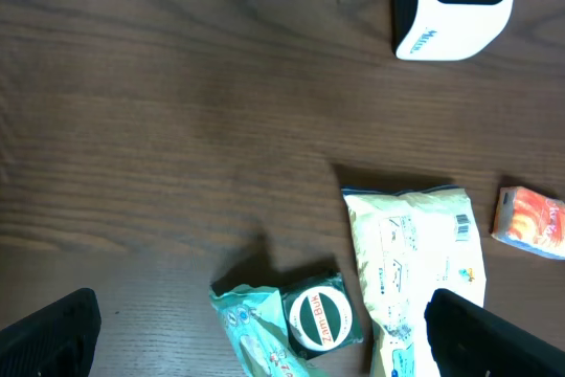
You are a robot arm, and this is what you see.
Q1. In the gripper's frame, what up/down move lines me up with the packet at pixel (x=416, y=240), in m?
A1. 0.086 m down.

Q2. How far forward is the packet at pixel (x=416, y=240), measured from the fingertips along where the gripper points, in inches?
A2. 6.2 in.

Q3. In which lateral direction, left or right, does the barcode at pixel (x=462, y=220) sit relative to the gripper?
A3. Right.

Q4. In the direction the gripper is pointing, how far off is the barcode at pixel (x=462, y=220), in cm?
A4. 18.2 cm.

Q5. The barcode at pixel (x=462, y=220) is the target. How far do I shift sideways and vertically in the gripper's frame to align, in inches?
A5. 7.0 in to the right; 3.2 in down.

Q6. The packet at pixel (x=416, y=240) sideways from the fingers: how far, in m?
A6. 0.128 m to the right.

